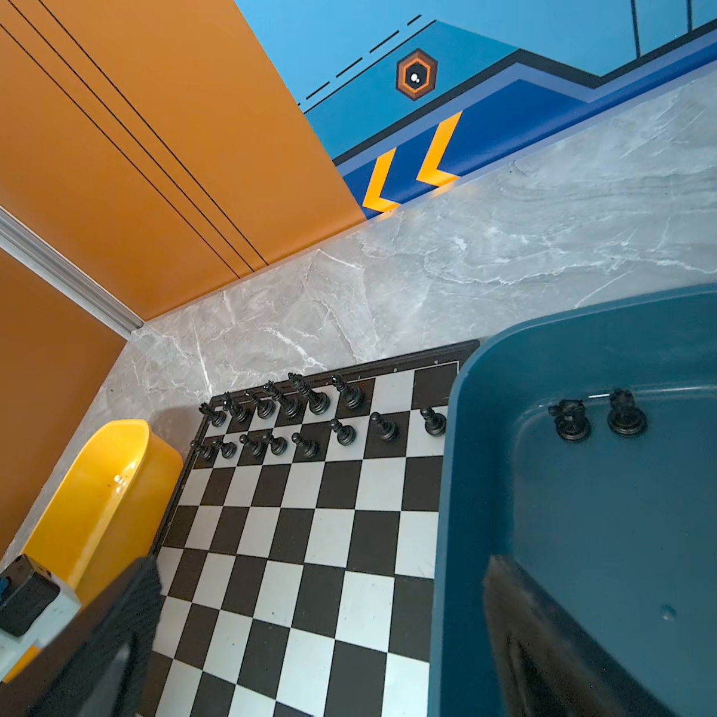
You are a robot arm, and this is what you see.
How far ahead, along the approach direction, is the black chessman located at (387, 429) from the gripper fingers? About 7.0 inches along the axis.
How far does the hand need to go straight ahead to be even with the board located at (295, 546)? 5.6 inches along the approach axis.
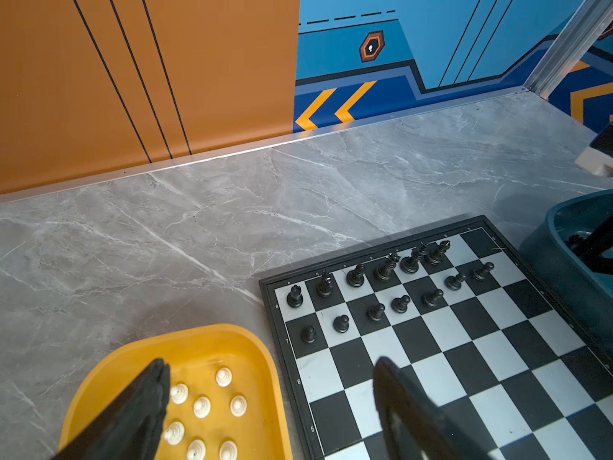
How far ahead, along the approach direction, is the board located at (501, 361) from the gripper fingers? About 4.1 inches along the axis.
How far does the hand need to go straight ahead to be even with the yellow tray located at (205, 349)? 4.5 inches along the approach axis.
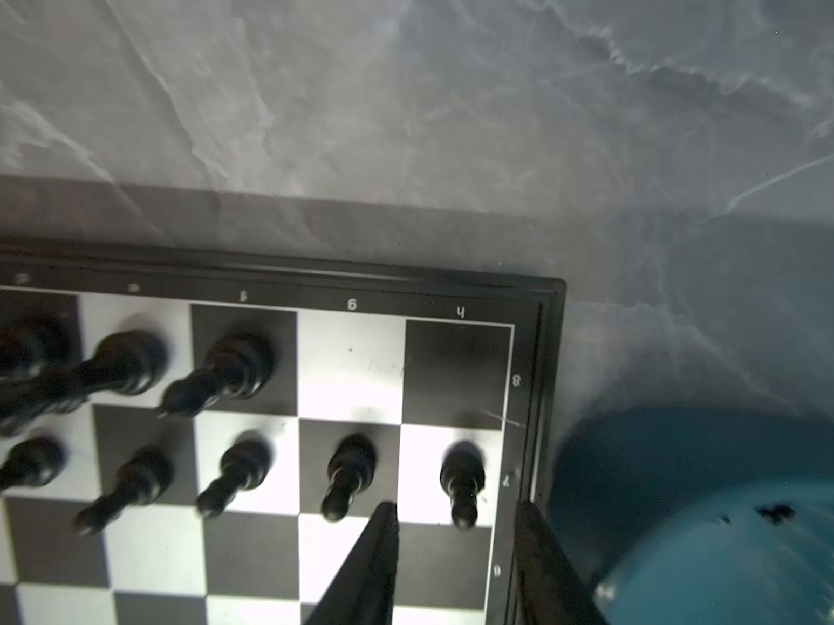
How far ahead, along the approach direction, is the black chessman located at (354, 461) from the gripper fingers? About 1.1 inches along the axis.
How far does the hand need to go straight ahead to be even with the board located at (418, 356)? 1.6 inches along the approach axis.
